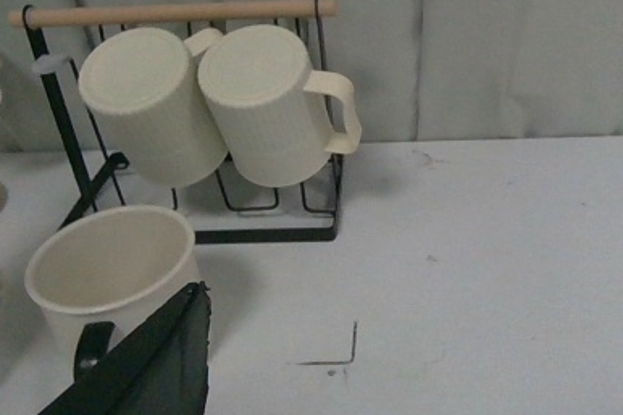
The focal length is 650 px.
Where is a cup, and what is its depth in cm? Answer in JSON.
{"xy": [265, 92], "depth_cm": 41.6}
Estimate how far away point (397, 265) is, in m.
0.489
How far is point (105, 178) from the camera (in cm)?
57.9
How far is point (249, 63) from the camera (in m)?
0.429
